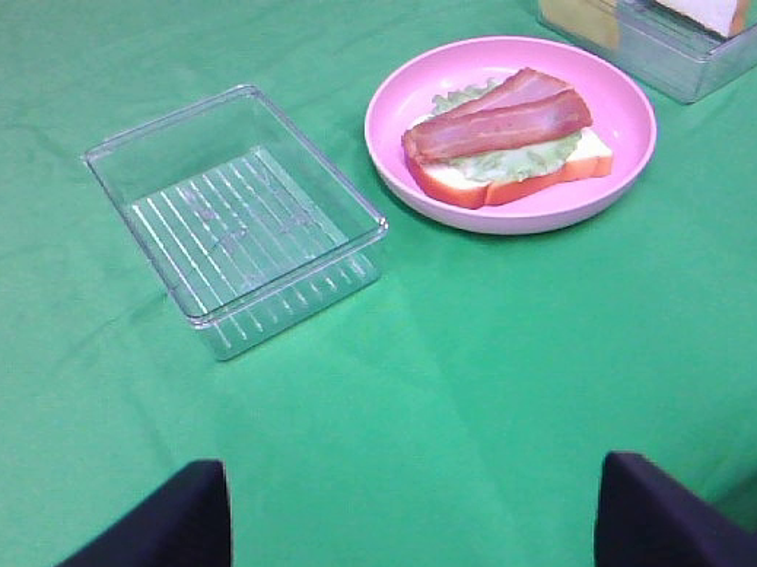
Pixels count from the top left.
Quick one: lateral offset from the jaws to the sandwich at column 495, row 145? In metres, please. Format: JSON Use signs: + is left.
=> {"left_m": -0.066}
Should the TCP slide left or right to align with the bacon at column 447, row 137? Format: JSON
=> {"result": "right"}
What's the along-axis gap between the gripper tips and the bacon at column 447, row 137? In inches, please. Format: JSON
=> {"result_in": 16.8}
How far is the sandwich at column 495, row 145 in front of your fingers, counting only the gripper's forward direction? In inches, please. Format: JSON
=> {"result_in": 16.5}
